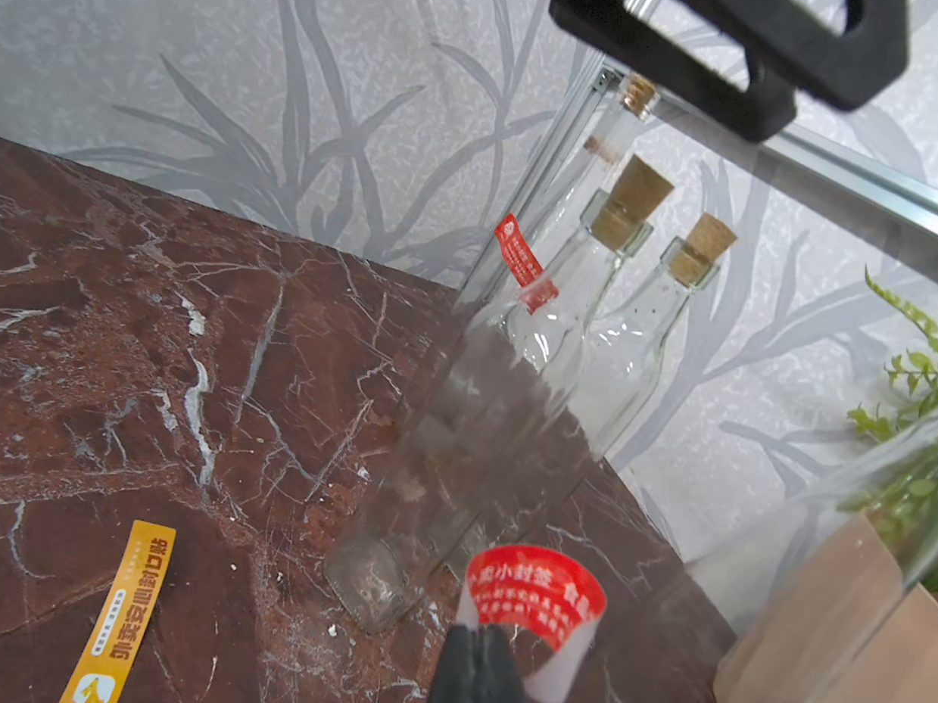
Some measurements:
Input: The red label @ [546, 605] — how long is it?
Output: 29 millimetres
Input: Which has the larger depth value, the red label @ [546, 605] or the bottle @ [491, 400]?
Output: the bottle
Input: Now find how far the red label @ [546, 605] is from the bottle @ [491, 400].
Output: 142 millimetres
